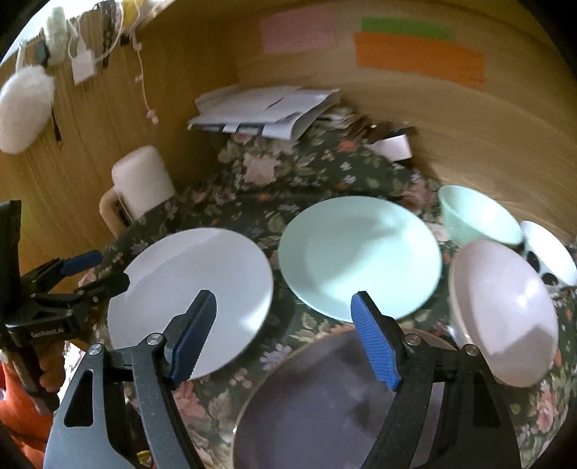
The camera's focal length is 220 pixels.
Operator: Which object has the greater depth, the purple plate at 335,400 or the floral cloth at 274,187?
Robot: floral cloth
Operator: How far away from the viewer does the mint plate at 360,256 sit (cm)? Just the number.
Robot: 24.3
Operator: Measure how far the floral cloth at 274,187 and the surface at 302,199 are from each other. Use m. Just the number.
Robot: 0.047
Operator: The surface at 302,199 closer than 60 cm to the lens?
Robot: Yes.
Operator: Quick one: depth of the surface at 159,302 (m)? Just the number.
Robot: 0.224
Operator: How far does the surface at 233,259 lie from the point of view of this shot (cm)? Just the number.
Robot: 25.3
